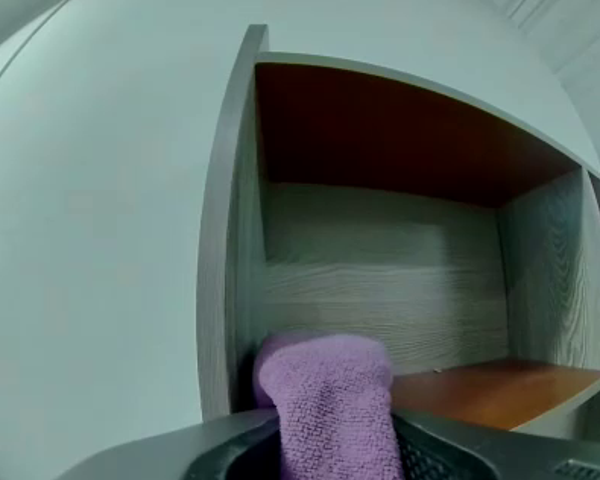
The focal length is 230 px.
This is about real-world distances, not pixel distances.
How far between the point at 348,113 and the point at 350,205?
0.106m

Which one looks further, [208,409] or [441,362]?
[441,362]

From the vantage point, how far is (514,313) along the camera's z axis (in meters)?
0.202

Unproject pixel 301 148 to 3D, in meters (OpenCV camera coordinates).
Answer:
(0.000, -0.078, 0.194)

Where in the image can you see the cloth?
[341,453]

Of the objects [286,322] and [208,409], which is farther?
[286,322]

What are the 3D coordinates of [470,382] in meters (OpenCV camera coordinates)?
(0.151, 0.123, 0.144)

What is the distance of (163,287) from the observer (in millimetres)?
218

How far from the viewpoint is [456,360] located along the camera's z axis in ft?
0.636

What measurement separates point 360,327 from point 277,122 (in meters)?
0.190

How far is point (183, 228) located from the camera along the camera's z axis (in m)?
0.237

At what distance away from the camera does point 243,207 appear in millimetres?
120

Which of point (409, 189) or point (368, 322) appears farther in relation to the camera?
point (409, 189)

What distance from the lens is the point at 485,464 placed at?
29 millimetres

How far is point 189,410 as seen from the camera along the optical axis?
0.181m

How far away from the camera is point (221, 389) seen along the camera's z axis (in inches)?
2.77

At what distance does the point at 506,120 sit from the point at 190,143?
0.311 meters

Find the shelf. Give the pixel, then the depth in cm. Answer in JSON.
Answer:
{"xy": [495, 392], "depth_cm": 11.1}

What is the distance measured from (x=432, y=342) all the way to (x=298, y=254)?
0.558 ft
